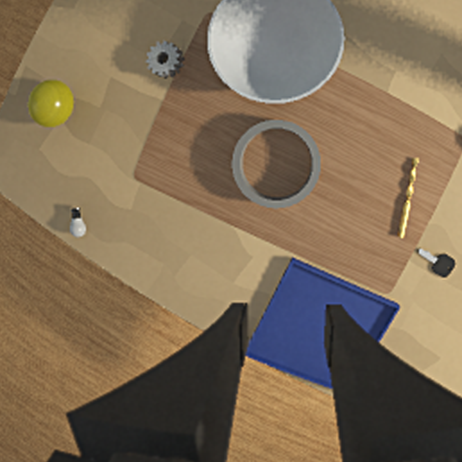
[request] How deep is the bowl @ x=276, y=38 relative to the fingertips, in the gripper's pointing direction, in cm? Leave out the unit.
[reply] 29.2
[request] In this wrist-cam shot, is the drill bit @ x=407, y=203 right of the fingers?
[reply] yes
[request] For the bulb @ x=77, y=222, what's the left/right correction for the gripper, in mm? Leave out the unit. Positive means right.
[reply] -253
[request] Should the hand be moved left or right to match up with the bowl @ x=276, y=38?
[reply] left
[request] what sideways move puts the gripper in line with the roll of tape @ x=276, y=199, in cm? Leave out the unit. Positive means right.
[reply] -1.2
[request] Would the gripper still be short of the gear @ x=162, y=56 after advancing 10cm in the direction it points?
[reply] yes
